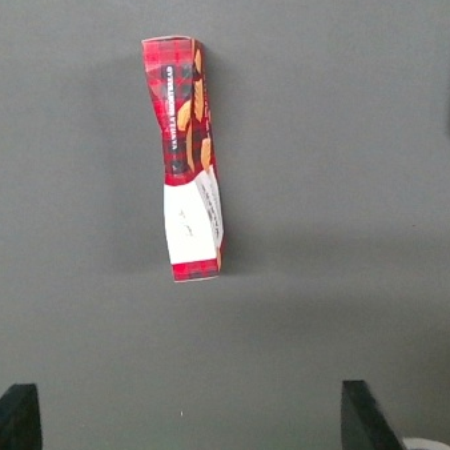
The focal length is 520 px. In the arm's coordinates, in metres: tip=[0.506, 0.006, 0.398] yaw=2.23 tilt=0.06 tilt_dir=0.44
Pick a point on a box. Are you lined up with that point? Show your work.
Box: pixel (192, 180)
Spot straight below the gripper: (214, 193)
Error right in the image ≈ -0.018 m
Error up in the image ≈ 0.020 m
Image right, in the arm's axes = (cos(yaw), sin(yaw)) = (cos(2.23), sin(2.23)) = (-0.612, 0.790)
Image up, in the arm's axes = (-sin(yaw), cos(yaw)) = (-0.790, -0.612)
Move = error right · image right + error up · image up = -0.018 · (-0.612, 0.790) + 0.020 · (-0.790, -0.612) = (-0.005, -0.026) m
Goal = tip + move = (0.506, 0.006) + (-0.005, -0.026) = (0.501, -0.020) m
Distance to move = √((-0.005)² + (-0.026)²) = 0.026 m
Lined up (within 0.02 m)? 0.026 ≥ 0.02, so no
